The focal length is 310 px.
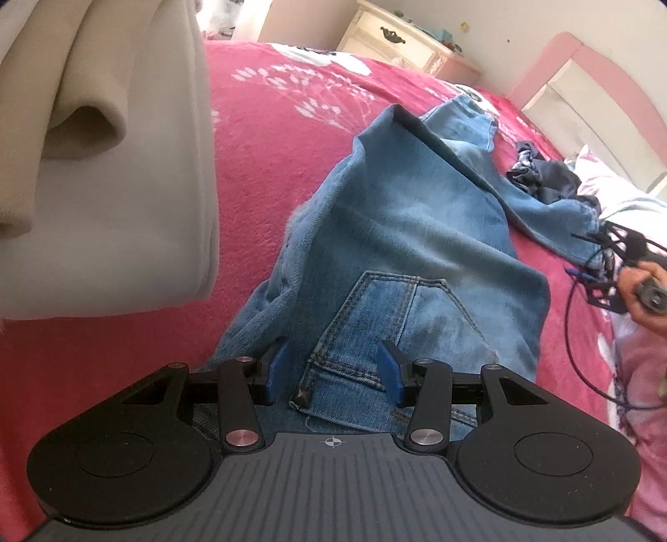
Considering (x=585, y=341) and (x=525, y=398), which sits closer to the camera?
(x=525, y=398)

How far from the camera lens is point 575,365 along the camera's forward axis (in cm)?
26.3

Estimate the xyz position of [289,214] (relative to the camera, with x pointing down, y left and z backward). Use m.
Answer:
(-0.036, 0.032, -0.202)

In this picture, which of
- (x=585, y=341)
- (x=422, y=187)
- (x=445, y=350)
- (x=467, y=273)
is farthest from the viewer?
(x=585, y=341)

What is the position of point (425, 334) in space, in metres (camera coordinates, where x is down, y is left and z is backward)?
(0.034, -0.047, -0.159)

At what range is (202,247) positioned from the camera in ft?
0.30

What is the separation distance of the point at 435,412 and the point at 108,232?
0.09 m

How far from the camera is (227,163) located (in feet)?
0.66

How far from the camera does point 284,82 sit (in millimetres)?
297

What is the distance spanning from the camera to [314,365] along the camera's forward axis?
0.446 ft

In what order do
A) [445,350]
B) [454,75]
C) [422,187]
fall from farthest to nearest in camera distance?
1. [454,75]
2. [422,187]
3. [445,350]

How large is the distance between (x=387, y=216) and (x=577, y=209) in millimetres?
466

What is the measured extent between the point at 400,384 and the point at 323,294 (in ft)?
0.23

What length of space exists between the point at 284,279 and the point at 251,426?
0.277ft

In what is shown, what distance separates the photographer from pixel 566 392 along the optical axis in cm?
23.4

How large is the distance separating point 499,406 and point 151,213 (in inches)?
4.16

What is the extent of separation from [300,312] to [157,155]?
0.313 ft

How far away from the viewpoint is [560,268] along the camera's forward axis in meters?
0.38

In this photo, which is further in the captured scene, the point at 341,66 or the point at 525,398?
the point at 341,66

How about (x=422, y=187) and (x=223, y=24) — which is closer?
(x=422, y=187)

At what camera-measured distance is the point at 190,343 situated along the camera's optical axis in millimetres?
133

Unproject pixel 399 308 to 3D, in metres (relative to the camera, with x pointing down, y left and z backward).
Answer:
(0.020, -0.033, -0.164)

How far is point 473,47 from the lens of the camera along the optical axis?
108.4cm
